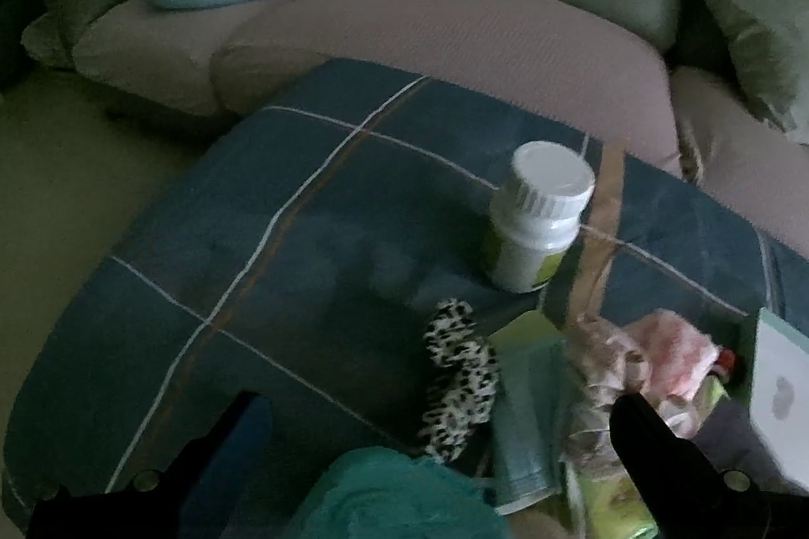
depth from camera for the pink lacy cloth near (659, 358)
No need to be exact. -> The camera is 0.20 meters from the pink lacy cloth near (659, 358).
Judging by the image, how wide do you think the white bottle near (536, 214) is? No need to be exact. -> I'd estimate 0.06 meters.
